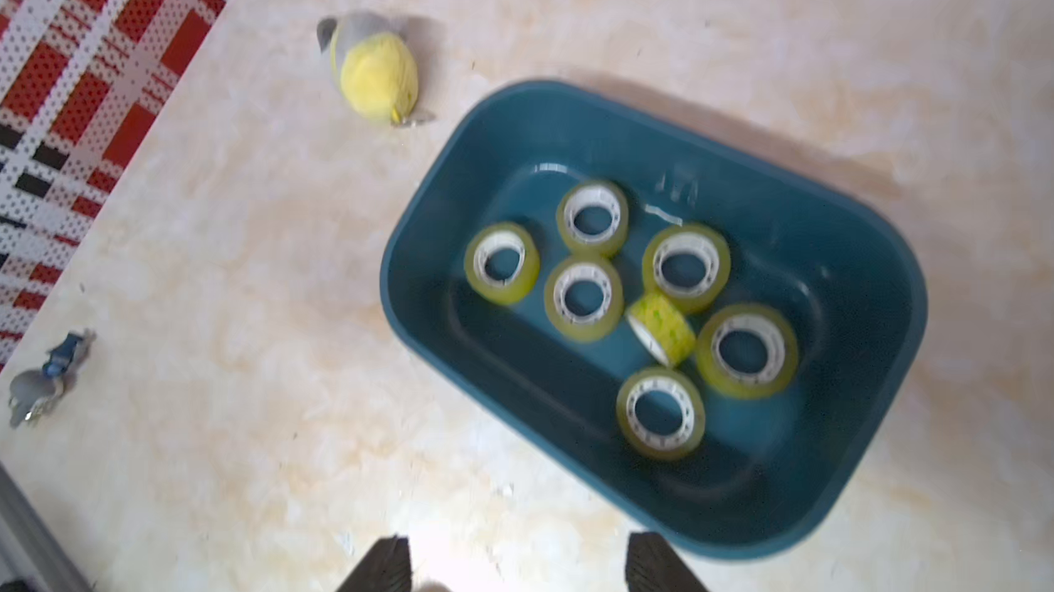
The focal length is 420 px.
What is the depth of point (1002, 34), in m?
0.250
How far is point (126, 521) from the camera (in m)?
0.339
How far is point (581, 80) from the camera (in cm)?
31.7
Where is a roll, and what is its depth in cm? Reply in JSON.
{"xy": [498, 237], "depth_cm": 28.6}
